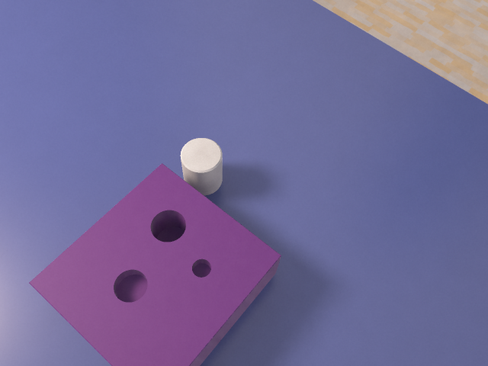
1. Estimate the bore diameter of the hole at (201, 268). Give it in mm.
15 millimeters
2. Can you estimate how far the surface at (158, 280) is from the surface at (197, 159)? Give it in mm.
115 millimeters
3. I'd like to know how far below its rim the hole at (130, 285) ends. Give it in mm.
12 millimeters
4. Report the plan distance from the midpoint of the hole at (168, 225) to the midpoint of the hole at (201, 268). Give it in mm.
46 millimeters
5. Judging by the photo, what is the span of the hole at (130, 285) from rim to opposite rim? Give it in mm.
26 millimeters
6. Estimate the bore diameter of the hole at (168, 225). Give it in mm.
29 millimeters
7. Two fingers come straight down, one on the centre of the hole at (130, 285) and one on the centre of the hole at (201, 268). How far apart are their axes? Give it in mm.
56 millimeters
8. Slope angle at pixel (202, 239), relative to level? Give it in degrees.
0 degrees
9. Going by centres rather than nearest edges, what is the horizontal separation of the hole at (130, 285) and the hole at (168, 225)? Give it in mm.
56 millimeters
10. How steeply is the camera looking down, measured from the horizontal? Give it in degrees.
60 degrees
